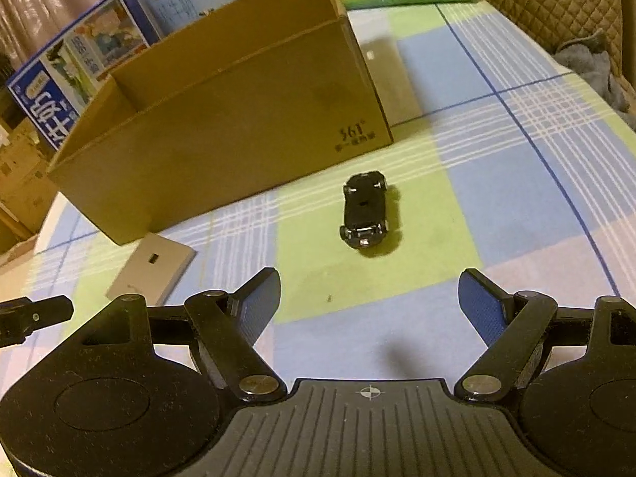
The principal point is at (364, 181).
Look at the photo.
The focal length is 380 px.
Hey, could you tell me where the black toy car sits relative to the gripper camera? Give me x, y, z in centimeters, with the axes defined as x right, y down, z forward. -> (-0.3, 1.8, 27.0)
